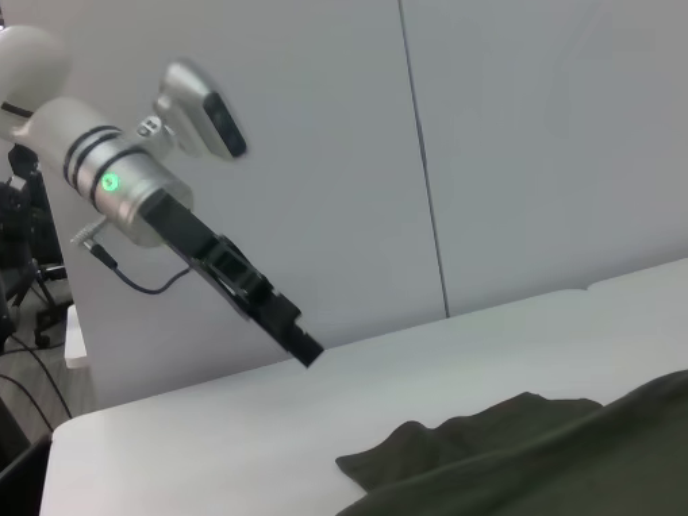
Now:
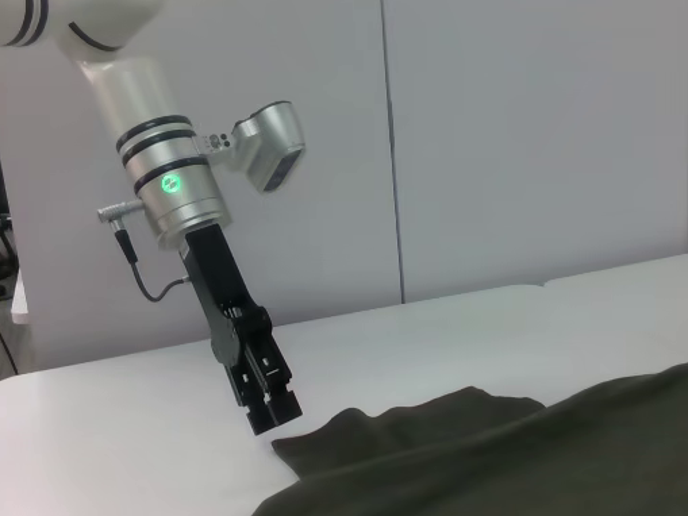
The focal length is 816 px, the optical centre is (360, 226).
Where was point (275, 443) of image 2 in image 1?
[338, 461]
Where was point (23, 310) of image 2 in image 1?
[81, 353]
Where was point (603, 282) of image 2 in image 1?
[646, 281]
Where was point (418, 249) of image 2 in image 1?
[458, 262]
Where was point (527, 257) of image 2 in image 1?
[568, 262]
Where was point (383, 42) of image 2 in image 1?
[408, 63]
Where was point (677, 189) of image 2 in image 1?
out of view
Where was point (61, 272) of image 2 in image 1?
[115, 312]
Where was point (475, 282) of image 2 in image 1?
[517, 291]
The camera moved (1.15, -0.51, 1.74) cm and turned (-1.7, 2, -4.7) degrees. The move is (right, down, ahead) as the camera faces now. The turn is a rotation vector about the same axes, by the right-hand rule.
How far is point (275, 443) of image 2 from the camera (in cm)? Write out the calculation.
Match in image 1: (338, 461)
Lens distortion: small
With the camera's turn undone = (338, 461) rotated by (1.7, -2, 4.7) degrees = (292, 432)
Disparity in x = 292 - 275 = 17 px
Pixels from centre = 292 - 360 = -68 px
Depth = (focal length * move right - pixels from centre * move ahead) / disparity = (816 * 1.15 - (-68) * 1.74) / 17 = (938.4 - (-118.32)) / 17 = 1056.72 / 17 = 62.2 cm
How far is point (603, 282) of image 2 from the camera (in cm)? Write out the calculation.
Match in image 1: (646, 281)
Lens distortion: small
With the camera's turn undone = (646, 281) rotated by (1.7, -2, 4.7) degrees = (610, 278)
Disparity in x = 610 - 603 = 7 px, too small to triangulate
Depth ~ 95.2 cm
